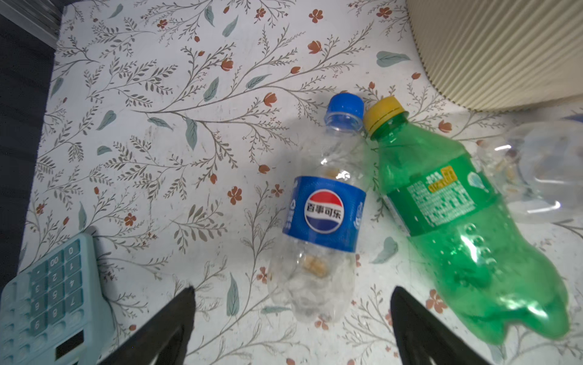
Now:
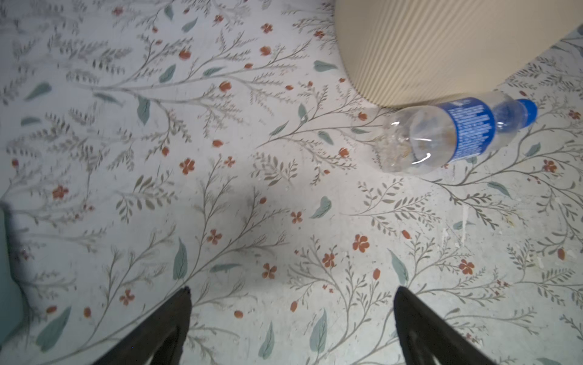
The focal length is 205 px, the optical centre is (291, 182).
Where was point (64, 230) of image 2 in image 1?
[136, 256]
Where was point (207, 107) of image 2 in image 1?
[252, 126]
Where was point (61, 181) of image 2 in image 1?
[130, 208]
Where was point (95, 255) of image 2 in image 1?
[161, 283]
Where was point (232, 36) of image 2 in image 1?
[276, 33]
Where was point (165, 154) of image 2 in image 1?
[213, 182]
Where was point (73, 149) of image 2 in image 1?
[136, 177]
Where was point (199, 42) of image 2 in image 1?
[241, 47]
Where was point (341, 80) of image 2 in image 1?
[414, 76]
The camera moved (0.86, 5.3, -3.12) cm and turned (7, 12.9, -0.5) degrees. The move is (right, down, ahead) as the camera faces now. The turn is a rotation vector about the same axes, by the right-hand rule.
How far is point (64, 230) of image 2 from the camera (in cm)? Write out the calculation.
In image 1: (136, 256)
Lens distortion: small
Without the rotation = (136, 256) rotated by (-7, -12.9, 0.5) degrees = (31, 307)
Shift in y = 307 − 230 = 77 px
Pixels from centre = 307 − 182 = 125 px
Depth = (focal length × move down − pixels from centre × move ahead) ÷ shift = (205 × 5.3 − 125 × (-3.12)) ÷ 77 = (1086.5 − (-390)) ÷ 77 = 1476.5 ÷ 77 = 19.2 cm
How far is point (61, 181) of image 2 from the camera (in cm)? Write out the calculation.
In image 1: (130, 208)
Lens distortion: small
Without the rotation = (130, 208) rotated by (-7, -12.9, 0.5) degrees = (30, 242)
Shift in y = 242 − 181 = 61 px
Pixels from centre = 242 − 182 = 60 px
Depth = (focal length × move down − pixels from centre × move ahead) ÷ shift = (205 × 5.3 − 60 × (-3.12)) ÷ 61 = (1086.5 − (-187.2)) ÷ 61 = 1273.7 ÷ 61 = 20.9 cm
